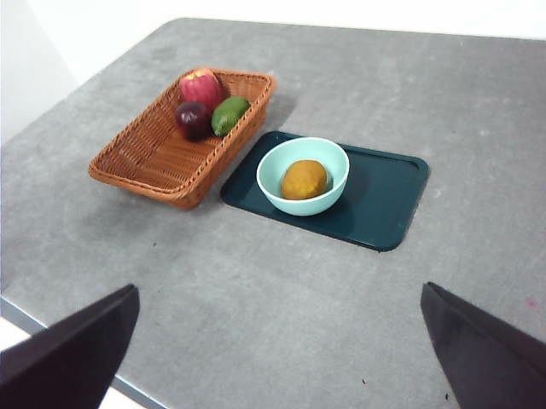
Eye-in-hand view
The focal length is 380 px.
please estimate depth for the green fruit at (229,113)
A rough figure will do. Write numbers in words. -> twenty-four inches
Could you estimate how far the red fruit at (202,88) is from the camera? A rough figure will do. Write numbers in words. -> twenty-five inches
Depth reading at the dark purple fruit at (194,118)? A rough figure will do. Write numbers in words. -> twenty-four inches
